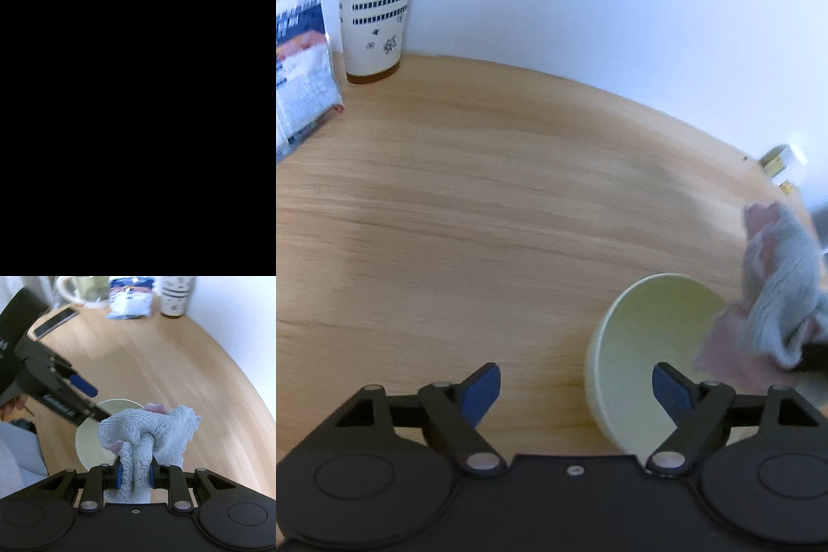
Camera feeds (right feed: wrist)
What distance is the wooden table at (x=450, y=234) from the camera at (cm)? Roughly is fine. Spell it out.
twenty-two centimetres
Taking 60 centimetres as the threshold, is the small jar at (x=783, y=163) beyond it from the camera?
nope
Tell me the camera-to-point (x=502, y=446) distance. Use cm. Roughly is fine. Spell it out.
seventeen centimetres
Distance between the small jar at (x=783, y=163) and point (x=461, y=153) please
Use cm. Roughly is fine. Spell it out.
forty-three centimetres
